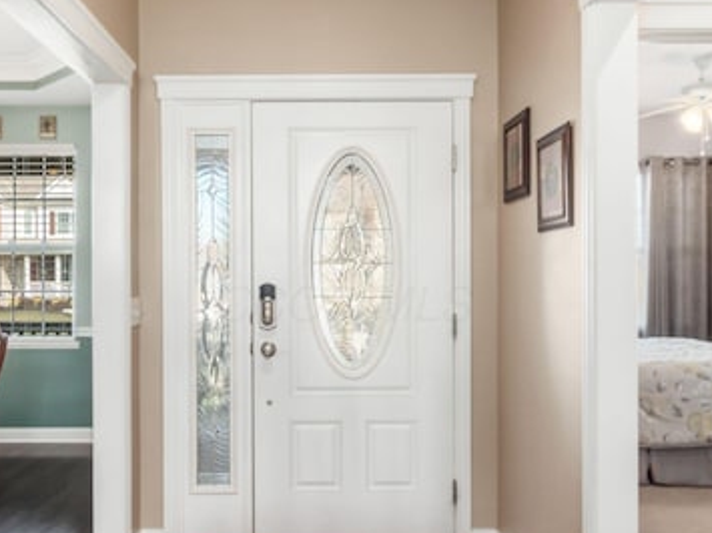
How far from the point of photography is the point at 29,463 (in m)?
5.06

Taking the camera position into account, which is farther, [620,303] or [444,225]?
[444,225]

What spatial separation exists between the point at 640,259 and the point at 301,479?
4891mm

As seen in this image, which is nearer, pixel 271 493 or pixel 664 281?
pixel 271 493

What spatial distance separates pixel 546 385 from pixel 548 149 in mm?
872

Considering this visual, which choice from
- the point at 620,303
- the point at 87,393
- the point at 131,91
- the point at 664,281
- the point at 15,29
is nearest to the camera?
the point at 620,303

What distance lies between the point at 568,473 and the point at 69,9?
7.55 feet

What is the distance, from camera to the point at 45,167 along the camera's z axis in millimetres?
5774

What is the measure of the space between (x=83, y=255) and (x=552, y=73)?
415 centimetres

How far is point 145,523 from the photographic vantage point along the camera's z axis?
3.43m

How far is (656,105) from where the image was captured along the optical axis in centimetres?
665

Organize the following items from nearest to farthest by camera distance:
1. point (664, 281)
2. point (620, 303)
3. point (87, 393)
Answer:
1. point (620, 303)
2. point (87, 393)
3. point (664, 281)

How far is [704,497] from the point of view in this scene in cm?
426

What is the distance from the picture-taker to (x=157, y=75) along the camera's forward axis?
139 inches

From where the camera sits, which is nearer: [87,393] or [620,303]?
[620,303]

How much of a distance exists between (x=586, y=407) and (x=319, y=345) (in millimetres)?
1519

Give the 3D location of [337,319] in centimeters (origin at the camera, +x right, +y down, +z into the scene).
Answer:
(-9, 26, 356)

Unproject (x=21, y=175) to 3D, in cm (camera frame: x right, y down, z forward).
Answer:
(-259, -70, 578)

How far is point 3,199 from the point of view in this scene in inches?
227

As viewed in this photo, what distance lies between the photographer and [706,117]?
5771mm

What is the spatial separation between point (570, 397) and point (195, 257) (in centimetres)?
186

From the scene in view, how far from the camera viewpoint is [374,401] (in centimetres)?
354

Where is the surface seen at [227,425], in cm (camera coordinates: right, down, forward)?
(-61, 76, 351)
